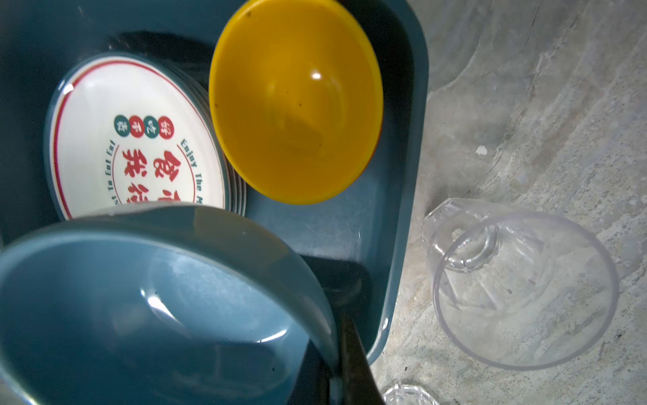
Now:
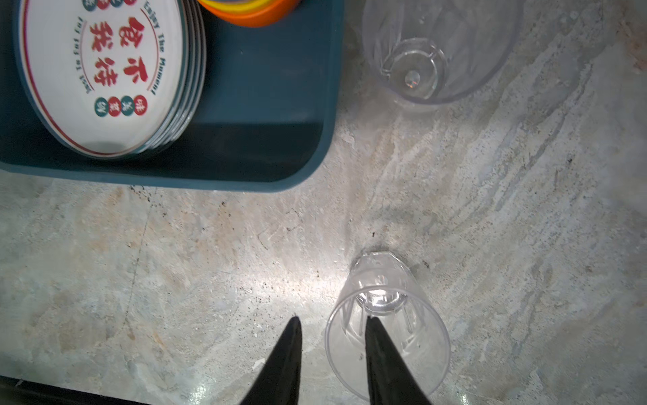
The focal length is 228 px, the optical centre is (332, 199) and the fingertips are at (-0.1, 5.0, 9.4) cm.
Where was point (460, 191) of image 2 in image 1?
[502, 342]
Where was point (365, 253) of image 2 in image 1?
[396, 384]
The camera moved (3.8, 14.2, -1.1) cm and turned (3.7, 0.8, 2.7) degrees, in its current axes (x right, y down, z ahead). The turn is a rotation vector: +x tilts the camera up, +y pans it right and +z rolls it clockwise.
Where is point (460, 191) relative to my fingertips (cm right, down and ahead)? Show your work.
Same point in image 1: (502, 342)
Lens distortion: small
Corrected for the turn = (502, 342) rotated by (-3.7, -0.8, -2.7) degrees = (511, 353)
Parallax in y = 353 - 191 = 162 px
Pixels from centre = 353 - 199 = 154 px
Depth = (focal length · move down - pixels from centre · move ahead) / parallax = (228 · 14.2 - 154 · (-1.1)) / 162 = (3237.6 - (-169.4)) / 162 = 3407 / 162 = 21.0 cm
Right of the camera = (x - centre x) · depth / focal length = (460 - 332) · 21.0 / 228 = 11.8 cm
Down from the camera = (y - centre y) · depth / focal length = (191 - 199) · 21.0 / 228 = -0.7 cm
From the fingertips = (right, down, depth) - fingertips = (11.8, -0.7, 21.0) - (-0.1, 5.0, 9.4) = (11.9, -5.7, 11.6) cm
Between the fingers? no
